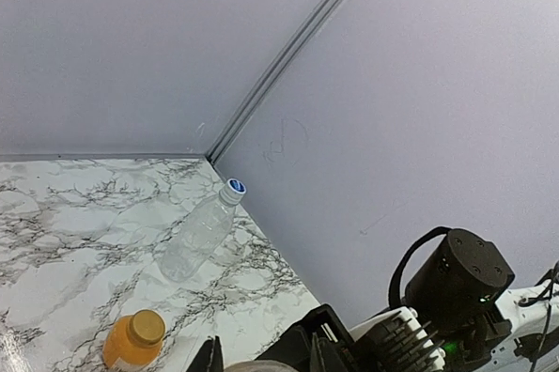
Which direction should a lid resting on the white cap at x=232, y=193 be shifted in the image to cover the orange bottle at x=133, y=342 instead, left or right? left
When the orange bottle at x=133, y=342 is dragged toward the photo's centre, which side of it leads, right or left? right
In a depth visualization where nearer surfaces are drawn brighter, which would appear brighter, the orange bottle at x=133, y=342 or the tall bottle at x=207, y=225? the orange bottle
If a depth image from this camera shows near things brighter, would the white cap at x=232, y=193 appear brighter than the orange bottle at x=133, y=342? no
